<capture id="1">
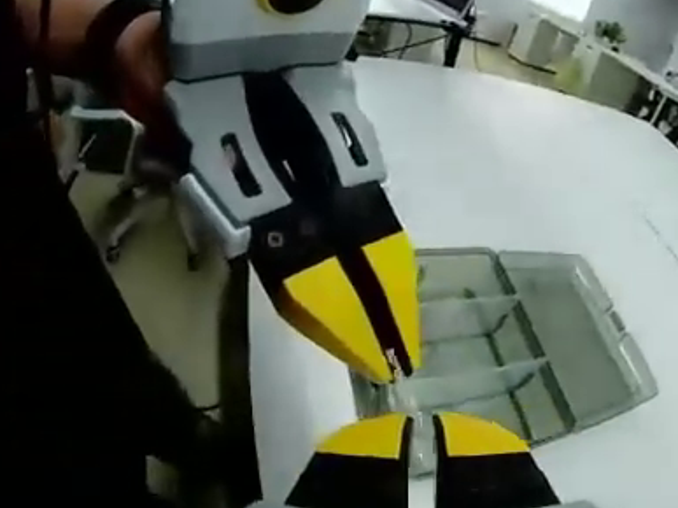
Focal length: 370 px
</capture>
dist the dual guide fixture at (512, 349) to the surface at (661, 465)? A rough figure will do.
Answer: roughly 19 centimeters
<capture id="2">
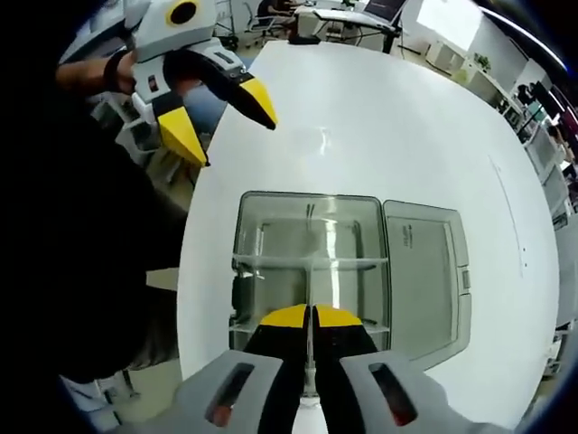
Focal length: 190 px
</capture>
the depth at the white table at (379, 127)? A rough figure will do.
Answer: roughly 26 centimeters
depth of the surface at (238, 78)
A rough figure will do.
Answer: roughly 12 centimeters
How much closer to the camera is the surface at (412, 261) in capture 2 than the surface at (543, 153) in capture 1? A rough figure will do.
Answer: 37 centimeters
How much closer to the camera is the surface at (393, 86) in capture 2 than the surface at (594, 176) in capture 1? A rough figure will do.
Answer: 19 centimeters
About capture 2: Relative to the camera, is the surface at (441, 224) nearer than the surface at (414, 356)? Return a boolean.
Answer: false
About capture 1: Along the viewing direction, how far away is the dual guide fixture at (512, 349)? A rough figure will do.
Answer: roughly 25 centimeters
